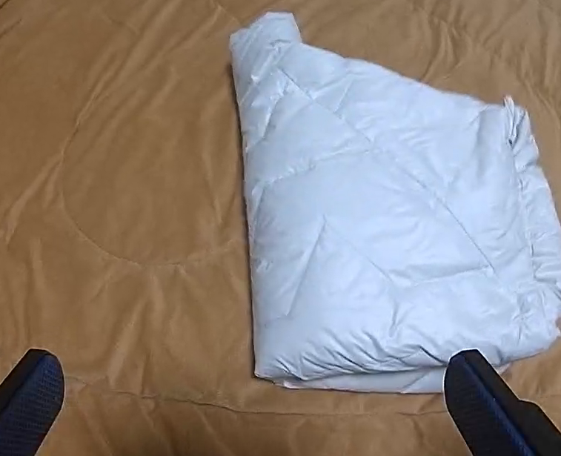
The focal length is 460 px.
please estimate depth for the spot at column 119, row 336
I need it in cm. approx. 41 centimetres
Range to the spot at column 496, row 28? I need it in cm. approx. 67 centimetres
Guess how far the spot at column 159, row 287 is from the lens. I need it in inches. approx. 17 inches
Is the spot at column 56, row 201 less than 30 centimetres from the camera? no
